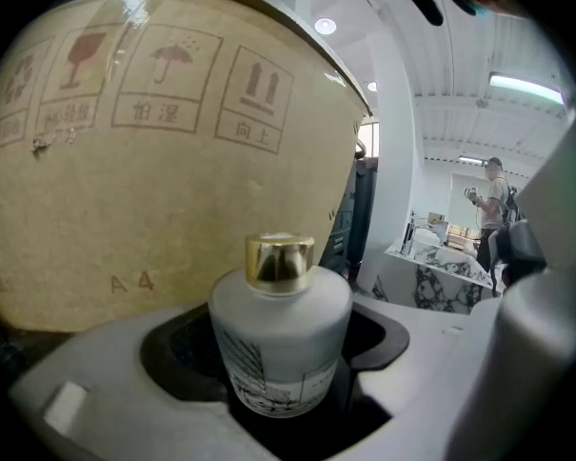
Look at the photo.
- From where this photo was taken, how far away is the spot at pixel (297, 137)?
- ~11.4 centimetres
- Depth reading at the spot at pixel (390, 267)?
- ~64.2 centimetres
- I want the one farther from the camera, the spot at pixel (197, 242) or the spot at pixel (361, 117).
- the spot at pixel (361, 117)
